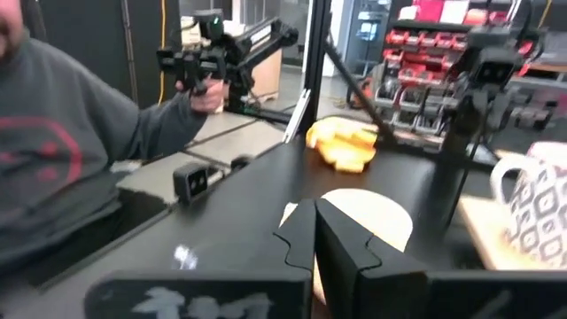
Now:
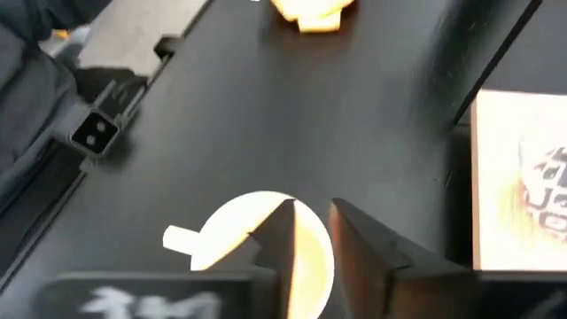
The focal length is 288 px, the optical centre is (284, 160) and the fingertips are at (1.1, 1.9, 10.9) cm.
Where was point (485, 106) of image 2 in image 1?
[469, 205]
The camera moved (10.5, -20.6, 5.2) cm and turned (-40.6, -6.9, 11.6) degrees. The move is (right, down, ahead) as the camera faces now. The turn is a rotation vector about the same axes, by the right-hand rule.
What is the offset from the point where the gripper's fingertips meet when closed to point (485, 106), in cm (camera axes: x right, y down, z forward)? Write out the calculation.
In image 1: (469, 205)
Lens distortion: small
With the camera's turn undone = (469, 205) rotated by (40.6, 6.9, -11.6) degrees = (558, -87)
Disparity in y = -87 − 106 = -193 px
Pixels from centre = -87 − 160 = -247 px
Depth = (focal length × move down − pixels from centre × move ahead) ÷ disparity = (288 × (-20.6) − (-247) × 5.2) ÷ (-193) = (-5932.8 − (-1284.4)) ÷ (-193) = -4648.4 ÷ (-193) = 24.1 cm
Right of the camera ≈ 17.0 cm
Down from the camera ≈ -4.6 cm
From the fingertips = (right, down, depth) − fingertips = (17.0, -4.6, 24.1) − (1.1, 1.9, 10.9) = (15.9, -6.5, 13.2) cm
Is that point where the fingertips would close? no
